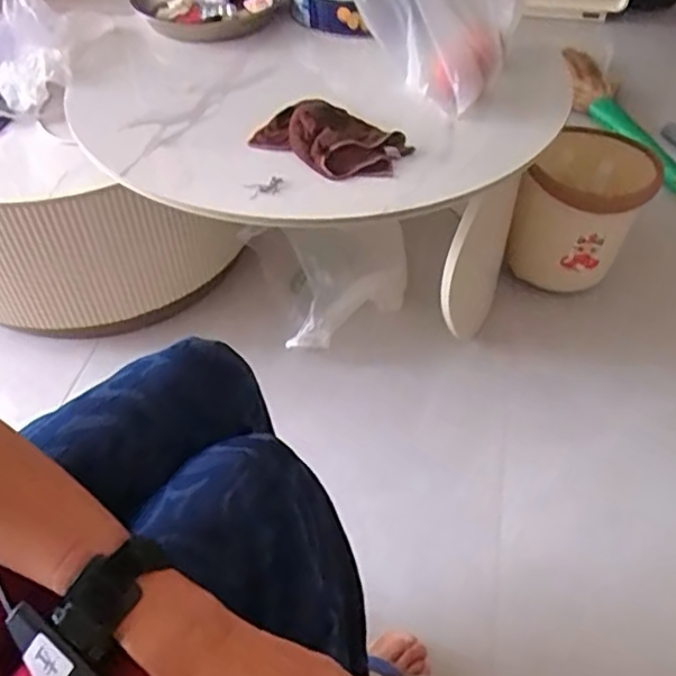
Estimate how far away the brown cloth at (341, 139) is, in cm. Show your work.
Opposite edges: (248, 141), (414, 149)
Physical span ≈ 22.7 cm
Apparent span = √((414 − 248)² + (149 − 141)²) = 166 px
Focal length ≈ 680 px
Distance = focal length × physical span / apparent span = 680 × 22.7 / 166 = 93.0 cm
